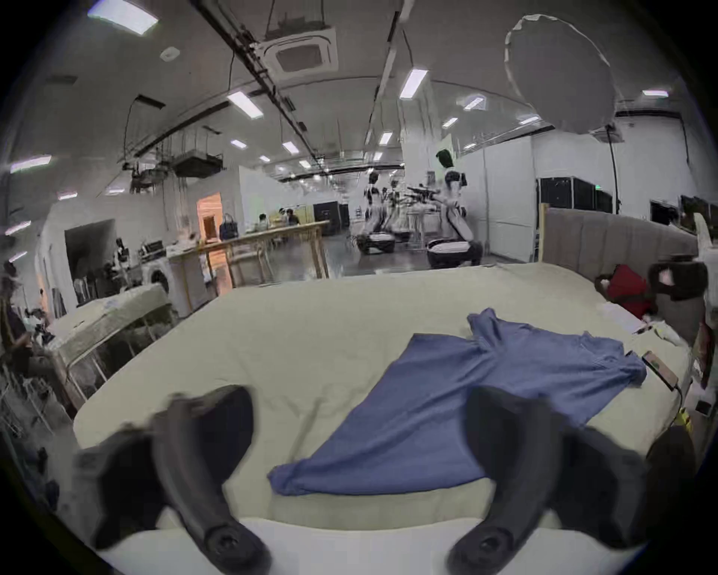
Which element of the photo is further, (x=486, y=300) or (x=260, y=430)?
(x=486, y=300)

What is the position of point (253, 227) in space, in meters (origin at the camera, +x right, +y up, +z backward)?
(-3.549, 2.031, -6.391)

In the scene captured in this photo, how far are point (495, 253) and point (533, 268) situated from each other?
7.831 ft

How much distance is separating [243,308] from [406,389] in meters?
0.788

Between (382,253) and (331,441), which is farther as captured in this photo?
(382,253)

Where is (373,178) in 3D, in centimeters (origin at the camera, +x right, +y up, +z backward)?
(25.1, 200.9, -356.8)

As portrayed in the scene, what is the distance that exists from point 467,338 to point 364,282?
602 mm

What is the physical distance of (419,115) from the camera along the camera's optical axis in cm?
459.4

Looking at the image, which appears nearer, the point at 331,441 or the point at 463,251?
the point at 331,441

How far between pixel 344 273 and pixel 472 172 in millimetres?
2819

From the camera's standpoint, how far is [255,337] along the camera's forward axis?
0.602 m

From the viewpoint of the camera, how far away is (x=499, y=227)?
2735 mm

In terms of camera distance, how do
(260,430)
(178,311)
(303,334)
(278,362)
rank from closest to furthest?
(260,430) → (278,362) → (303,334) → (178,311)

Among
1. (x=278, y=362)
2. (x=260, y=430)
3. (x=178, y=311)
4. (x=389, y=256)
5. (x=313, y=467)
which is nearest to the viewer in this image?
(x=313, y=467)

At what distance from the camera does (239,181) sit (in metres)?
5.551

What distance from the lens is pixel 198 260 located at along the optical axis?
2222mm

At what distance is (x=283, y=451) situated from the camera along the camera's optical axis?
24.7 cm

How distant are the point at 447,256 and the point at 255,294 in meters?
2.161

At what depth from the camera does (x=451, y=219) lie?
2.430 meters

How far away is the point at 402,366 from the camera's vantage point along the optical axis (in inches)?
16.10

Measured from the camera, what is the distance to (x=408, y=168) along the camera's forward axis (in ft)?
17.233

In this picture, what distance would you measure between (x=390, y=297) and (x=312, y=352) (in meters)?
0.393

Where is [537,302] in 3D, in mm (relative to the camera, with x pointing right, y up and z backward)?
(639, -51, -586)
